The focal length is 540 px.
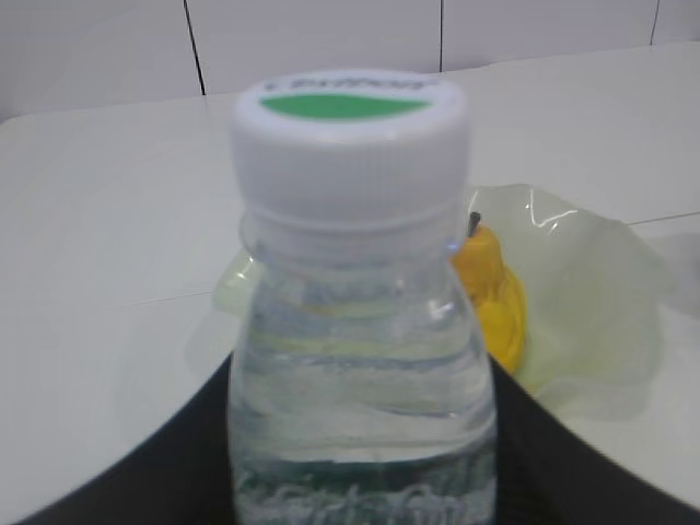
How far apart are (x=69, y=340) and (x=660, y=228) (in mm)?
396

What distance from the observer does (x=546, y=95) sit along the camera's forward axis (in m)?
0.68

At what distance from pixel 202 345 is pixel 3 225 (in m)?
0.27

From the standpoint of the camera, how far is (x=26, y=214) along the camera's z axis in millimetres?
481

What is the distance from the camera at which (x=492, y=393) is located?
9.6cm

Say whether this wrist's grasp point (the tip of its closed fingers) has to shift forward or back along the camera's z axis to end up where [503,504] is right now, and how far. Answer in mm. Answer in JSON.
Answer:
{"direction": "back", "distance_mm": 33}

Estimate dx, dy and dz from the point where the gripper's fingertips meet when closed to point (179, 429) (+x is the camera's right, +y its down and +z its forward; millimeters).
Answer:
(-29, -3, -36)

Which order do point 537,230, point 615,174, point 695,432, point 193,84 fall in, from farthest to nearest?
1. point 193,84
2. point 615,174
3. point 537,230
4. point 695,432

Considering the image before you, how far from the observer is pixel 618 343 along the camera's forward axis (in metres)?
0.25

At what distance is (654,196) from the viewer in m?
0.43

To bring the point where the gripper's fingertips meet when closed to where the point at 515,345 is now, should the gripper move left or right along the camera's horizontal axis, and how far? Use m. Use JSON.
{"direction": "right", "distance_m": 0.071}

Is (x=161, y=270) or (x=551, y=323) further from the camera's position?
(x=161, y=270)

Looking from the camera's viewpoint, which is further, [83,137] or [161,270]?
[83,137]

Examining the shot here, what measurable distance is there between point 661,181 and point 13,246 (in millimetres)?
527

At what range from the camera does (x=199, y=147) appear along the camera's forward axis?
0.61 meters

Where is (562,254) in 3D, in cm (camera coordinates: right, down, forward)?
(11.9, 0.5, 30.3)

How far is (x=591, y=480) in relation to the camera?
2.78 inches

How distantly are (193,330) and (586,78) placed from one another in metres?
0.64

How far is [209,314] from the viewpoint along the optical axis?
332 mm

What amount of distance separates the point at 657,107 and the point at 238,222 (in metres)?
0.49

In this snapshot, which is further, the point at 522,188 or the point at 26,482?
the point at 522,188

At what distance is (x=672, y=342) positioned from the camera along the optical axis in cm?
28.3

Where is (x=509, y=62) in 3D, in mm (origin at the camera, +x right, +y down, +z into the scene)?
(246, -283, 840)

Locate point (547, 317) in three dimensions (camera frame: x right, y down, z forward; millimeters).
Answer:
(108, 40, 296)

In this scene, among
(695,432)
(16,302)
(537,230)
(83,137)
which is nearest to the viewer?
(695,432)

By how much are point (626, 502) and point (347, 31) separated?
849mm

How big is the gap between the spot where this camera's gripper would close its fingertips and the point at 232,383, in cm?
3.3
